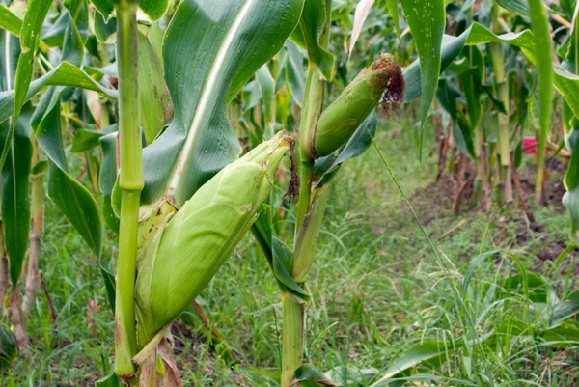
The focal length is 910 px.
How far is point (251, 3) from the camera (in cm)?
101.3
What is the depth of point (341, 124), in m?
1.034
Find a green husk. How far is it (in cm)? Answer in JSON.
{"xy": [200, 236], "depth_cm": 90.9}
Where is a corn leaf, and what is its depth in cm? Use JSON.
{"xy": [56, 155], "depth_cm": 114.0}
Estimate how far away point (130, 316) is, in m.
0.909
